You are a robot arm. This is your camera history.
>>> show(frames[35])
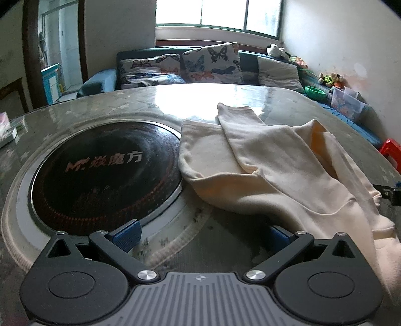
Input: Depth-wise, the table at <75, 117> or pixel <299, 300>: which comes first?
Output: pixel <299, 300>
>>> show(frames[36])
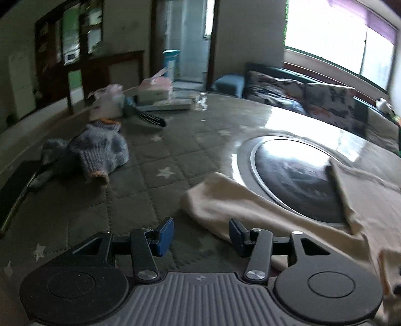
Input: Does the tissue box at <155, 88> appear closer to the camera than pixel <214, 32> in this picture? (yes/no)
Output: Yes
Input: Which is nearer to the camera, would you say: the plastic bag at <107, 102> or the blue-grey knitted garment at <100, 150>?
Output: blue-grey knitted garment
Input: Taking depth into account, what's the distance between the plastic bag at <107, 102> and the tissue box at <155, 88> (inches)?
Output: 5.1
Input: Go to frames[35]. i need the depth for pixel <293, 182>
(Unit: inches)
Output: 7.6
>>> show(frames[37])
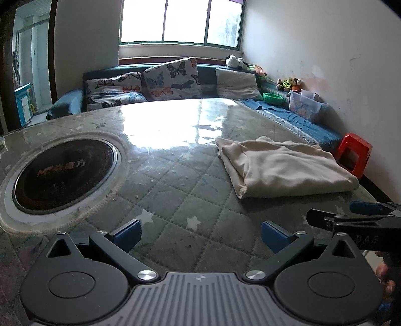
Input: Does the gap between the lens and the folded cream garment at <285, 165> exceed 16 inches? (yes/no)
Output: No
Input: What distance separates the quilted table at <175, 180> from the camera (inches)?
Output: 11.0
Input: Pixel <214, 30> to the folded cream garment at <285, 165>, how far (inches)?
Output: 122.1
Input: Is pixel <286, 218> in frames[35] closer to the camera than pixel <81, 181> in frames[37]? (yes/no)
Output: Yes
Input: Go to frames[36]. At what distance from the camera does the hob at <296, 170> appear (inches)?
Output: 11.5
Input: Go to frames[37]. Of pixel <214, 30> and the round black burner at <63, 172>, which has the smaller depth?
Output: round black burner at <63, 172>
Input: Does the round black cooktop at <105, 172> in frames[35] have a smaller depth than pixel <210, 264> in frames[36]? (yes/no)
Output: No
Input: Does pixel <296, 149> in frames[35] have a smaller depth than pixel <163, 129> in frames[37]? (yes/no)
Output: Yes
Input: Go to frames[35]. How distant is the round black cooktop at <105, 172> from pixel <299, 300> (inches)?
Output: 9.0
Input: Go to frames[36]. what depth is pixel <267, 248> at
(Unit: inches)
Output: 3.3
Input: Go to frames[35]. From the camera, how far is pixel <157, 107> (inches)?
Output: 14.1
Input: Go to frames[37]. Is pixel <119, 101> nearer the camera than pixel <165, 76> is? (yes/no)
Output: Yes
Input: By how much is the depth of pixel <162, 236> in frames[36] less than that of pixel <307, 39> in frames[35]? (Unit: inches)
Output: 64.4
